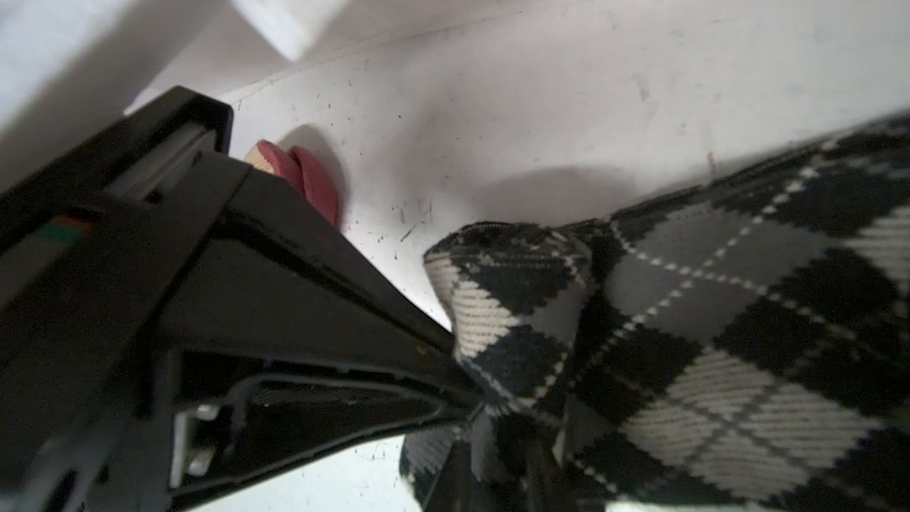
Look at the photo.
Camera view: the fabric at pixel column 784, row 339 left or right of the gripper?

right

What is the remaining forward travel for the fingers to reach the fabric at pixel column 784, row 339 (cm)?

0.5

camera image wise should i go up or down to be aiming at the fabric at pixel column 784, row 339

up

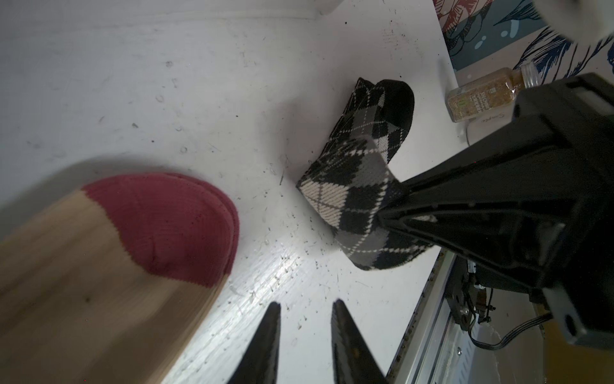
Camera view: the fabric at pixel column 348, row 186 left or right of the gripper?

right

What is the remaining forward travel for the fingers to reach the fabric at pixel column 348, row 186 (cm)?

4.7

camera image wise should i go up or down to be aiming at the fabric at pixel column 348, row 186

up

